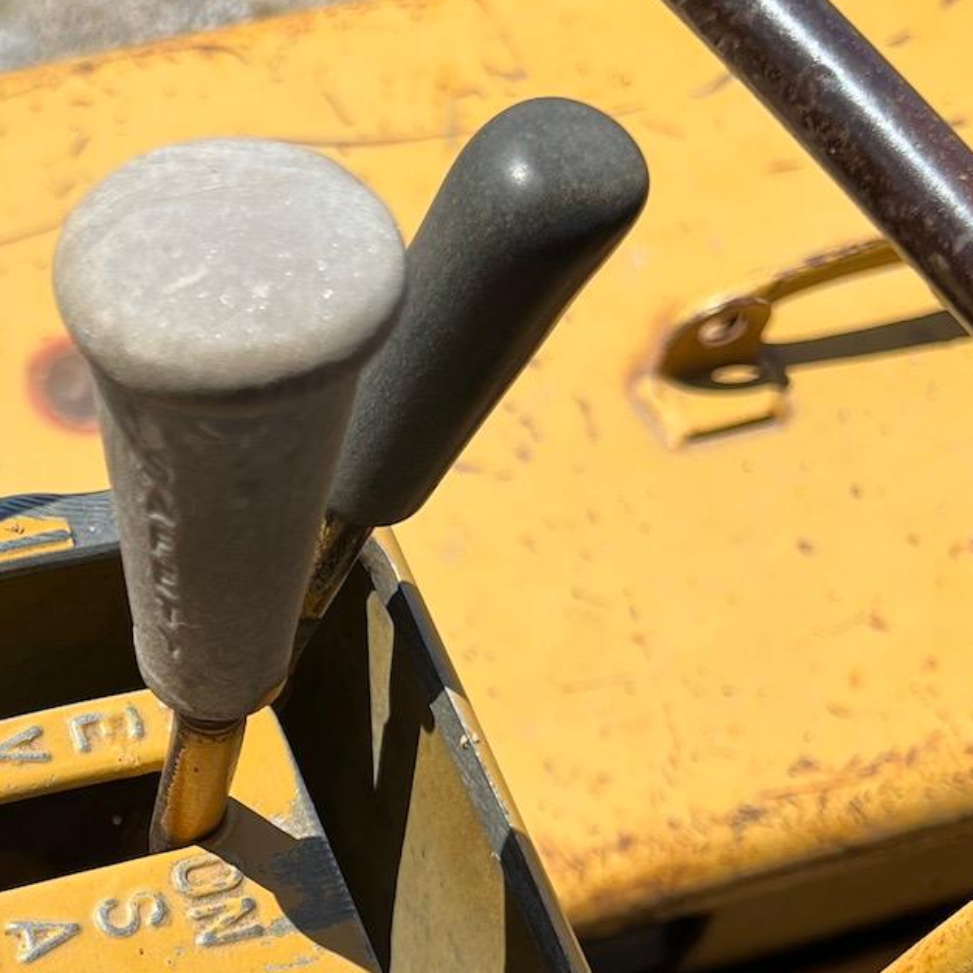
(1) Looking at the picture, what's the actual width of the black rubber handle grip at column 482, row 293 (cm)? Reply in plain English.
Solution: Something like 3 cm.
